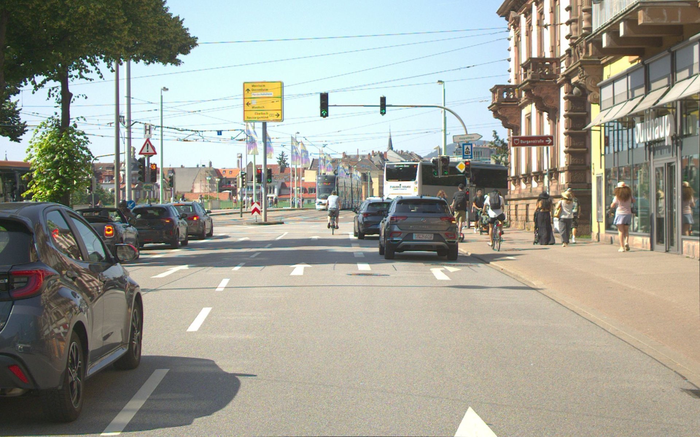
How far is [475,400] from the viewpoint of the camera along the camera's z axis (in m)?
9.41

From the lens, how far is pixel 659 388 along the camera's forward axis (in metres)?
10.2

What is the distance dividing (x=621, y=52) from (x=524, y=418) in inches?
977

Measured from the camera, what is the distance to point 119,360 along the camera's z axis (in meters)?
9.64

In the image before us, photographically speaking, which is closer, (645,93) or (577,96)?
(645,93)

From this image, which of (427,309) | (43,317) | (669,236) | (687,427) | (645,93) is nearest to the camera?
(43,317)

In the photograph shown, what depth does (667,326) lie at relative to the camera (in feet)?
48.0

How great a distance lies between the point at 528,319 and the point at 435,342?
9.60 ft

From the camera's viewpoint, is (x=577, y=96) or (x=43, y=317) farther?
(x=577, y=96)

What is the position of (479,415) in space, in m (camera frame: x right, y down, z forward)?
(0.93, 1.41, 8.78)

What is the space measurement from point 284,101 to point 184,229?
3287 centimetres

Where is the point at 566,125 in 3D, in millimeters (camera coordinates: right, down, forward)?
(8153, -3297, 46635)

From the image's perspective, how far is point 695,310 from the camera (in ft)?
53.2

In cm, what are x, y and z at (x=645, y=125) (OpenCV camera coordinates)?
(783, -231, 3290)

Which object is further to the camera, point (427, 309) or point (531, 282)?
point (531, 282)

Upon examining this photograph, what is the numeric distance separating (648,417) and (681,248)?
21573 millimetres

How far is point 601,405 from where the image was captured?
9.33 m

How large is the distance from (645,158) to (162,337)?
22.1m

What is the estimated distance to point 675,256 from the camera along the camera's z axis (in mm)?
27366

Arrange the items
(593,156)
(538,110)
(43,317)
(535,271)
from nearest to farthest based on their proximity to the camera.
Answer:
(43,317), (535,271), (593,156), (538,110)

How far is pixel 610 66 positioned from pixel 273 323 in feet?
81.4

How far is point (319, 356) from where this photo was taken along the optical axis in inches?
461

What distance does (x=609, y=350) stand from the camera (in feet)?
41.1
